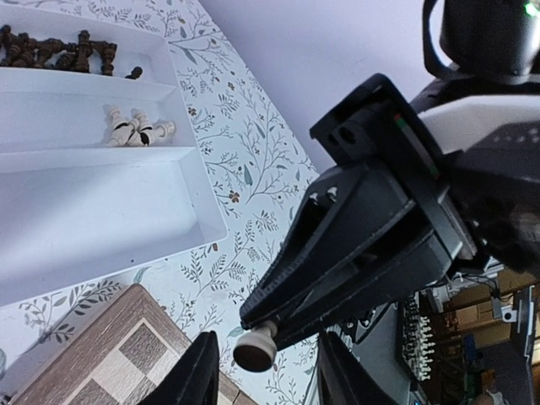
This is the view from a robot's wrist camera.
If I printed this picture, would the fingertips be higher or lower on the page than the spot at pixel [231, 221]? Lower
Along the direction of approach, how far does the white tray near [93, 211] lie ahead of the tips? 5.0 inches
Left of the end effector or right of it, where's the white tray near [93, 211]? Left
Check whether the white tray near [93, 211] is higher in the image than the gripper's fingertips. Yes
